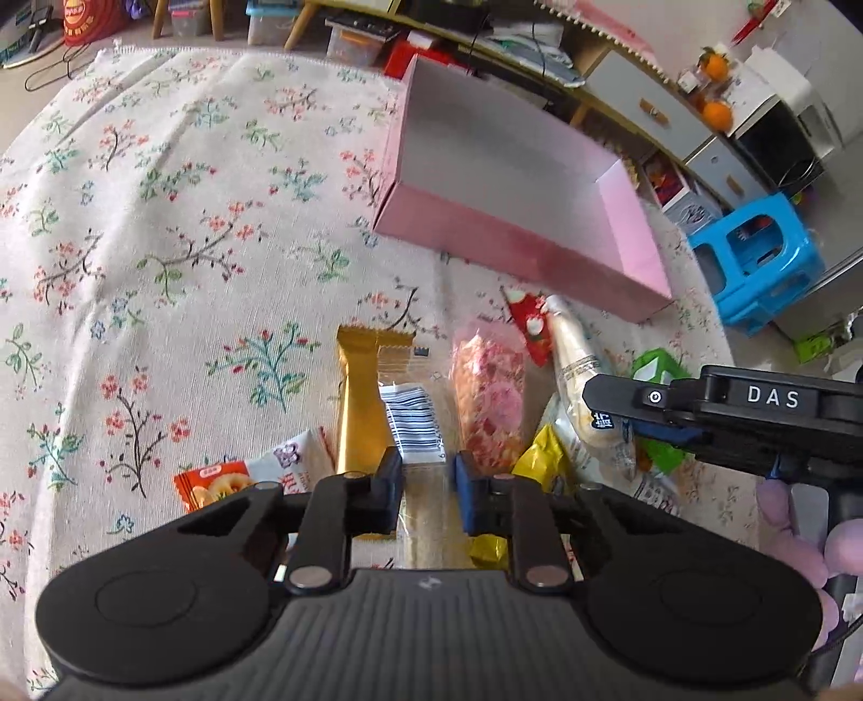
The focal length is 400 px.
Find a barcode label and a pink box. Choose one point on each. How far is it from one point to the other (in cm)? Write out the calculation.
Barcode label: pixel (411, 419), depth ≈ 13.7 cm
Pink box: pixel (490, 181), depth ≈ 30.9 cm
Gap in the image plane ≈ 18.3 cm
Depth gap = 30.9 - 13.7 = 17.2 cm
Distance = √(gap in the image plane² + depth gap²) = √(18.3² + 17.2²) = 25.1 cm
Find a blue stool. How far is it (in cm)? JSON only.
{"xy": [735, 261], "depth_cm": 101.6}
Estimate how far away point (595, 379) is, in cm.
16.0
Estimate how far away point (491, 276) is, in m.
0.27
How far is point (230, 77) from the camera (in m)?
0.24
